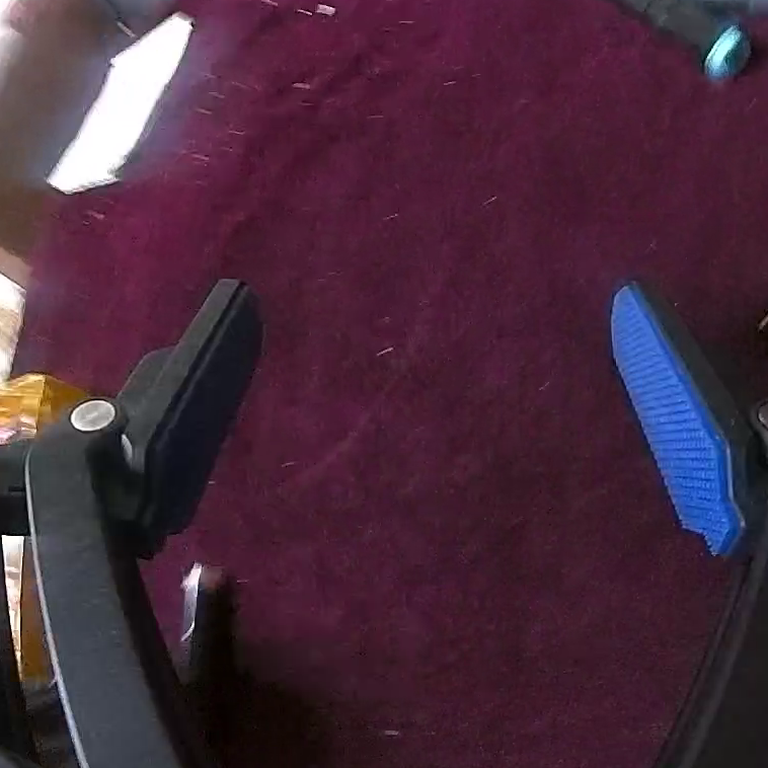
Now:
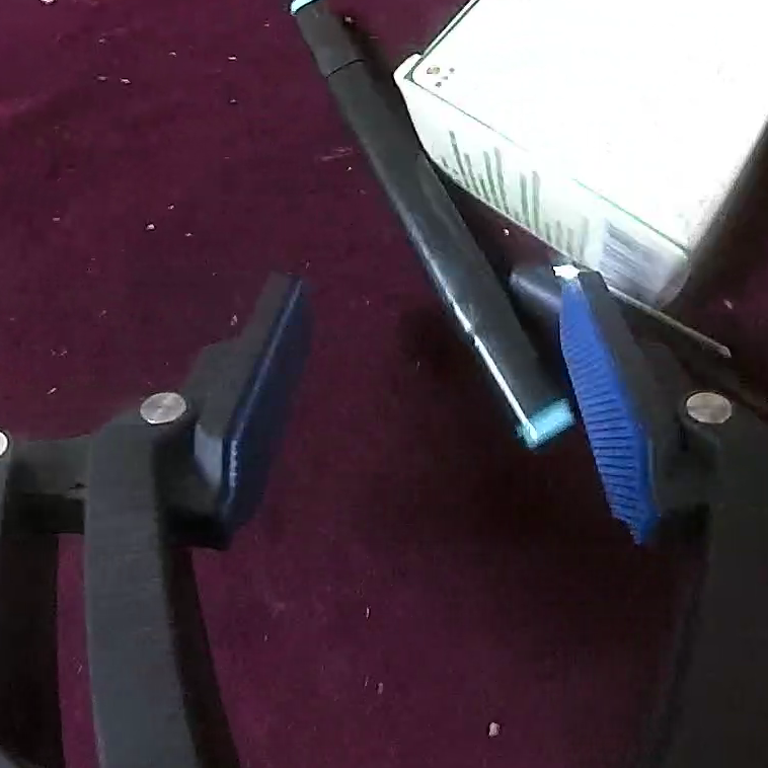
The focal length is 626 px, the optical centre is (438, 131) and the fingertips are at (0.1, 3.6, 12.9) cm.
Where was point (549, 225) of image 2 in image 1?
out of view
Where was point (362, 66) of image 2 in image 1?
out of view
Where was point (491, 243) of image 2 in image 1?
out of view
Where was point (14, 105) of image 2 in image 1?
[319, 78]
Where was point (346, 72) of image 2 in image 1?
out of view
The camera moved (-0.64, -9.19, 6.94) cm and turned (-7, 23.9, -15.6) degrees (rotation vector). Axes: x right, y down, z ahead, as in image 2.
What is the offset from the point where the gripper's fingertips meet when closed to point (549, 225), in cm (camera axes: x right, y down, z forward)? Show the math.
Same point in image 1: out of view, so can't triangulate
Estimated depth ≈ 13.5 cm
Right of the camera = (x - centre x) * depth / focal length = (549 - 438) * 13.5 / 626 = 2.4 cm
Down from the camera = (y - centre y) * depth / focal length = (225 - 131) * 13.5 / 626 = 2.0 cm
Offset = (right, down, depth) - fingertips = (2.4, 2.0, 13.5) - (0.1, 3.6, 12.9) = (2.3, -1.6, 0.6) cm
Between the fingers? maybe
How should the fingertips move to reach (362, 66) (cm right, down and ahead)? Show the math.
Same point in image 1: out of view, so can't triangulate
Estimated depth ≈ 17.2 cm
Right of the camera = (x - centre x) * depth / focal length = (362 - 438) * 17.2 / 626 = -2.1 cm
Down from the camera = (y - centre y) * depth / focal length = (66 - 131) * 17.2 / 626 = -1.8 cm
Offset = (right, down, depth) - fingertips = (-2.1, -1.8, 17.2) - (0.1, 3.6, 12.9) = (-2.2, -5.4, 4.3) cm
Between the fingers? no
